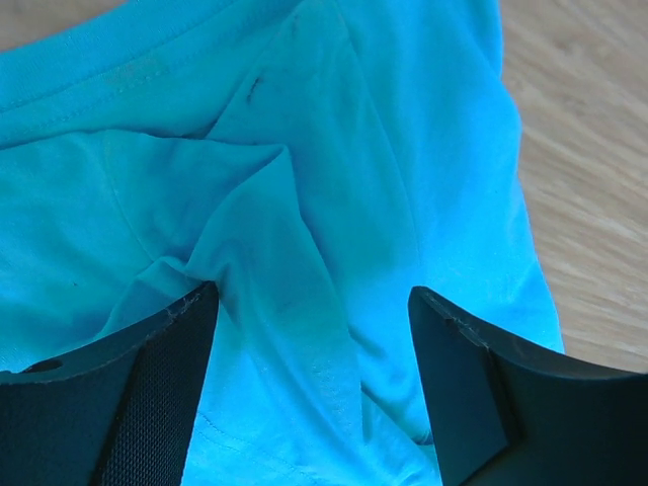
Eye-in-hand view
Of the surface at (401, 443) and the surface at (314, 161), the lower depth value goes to the surface at (314, 161).
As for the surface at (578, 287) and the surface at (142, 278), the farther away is the surface at (578, 287).
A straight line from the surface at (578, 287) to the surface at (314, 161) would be 0.17 m long.
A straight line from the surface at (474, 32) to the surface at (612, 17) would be 0.07 m long.
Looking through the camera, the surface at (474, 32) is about 0.14 m away.
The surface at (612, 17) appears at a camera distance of 0.16 m.
